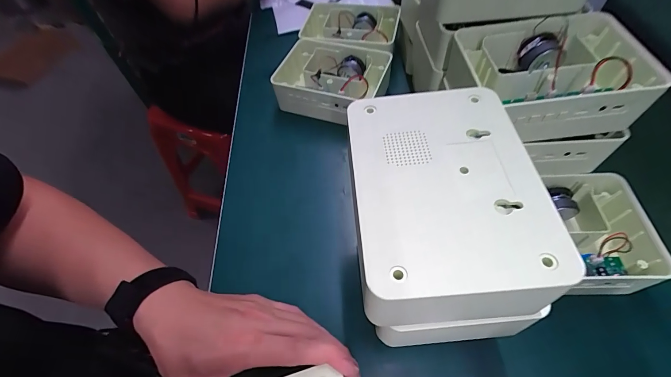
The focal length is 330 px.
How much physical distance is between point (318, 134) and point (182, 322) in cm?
28.9

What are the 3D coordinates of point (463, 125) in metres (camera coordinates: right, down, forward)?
(0.081, -0.040, 0.205)

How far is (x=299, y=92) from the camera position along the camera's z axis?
0.420 metres

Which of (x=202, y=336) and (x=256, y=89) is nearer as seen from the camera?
(x=202, y=336)

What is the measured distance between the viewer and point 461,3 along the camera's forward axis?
0.296m

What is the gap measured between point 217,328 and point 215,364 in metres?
0.024

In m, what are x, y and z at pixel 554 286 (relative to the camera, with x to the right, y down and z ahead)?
(0.099, 0.044, 0.148)

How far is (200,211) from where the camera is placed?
1.192 meters

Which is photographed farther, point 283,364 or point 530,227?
point 283,364

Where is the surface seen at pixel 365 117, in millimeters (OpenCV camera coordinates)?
(20, -49, 222)

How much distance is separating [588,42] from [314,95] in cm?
28.8

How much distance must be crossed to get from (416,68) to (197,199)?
902 mm

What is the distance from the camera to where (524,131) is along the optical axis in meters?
0.270

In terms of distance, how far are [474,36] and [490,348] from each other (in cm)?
27.9

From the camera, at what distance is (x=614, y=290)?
0.288 metres

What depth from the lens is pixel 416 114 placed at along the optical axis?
213 mm

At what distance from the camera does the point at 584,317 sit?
0.957 ft

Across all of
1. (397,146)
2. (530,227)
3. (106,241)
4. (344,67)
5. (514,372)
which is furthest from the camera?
(344,67)

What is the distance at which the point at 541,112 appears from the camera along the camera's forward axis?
0.255 meters

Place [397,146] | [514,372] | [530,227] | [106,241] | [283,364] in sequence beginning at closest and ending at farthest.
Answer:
[530,227], [397,146], [283,364], [514,372], [106,241]

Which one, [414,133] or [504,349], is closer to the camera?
[414,133]

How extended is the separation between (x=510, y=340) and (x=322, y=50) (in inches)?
16.08

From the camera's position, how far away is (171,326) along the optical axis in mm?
246
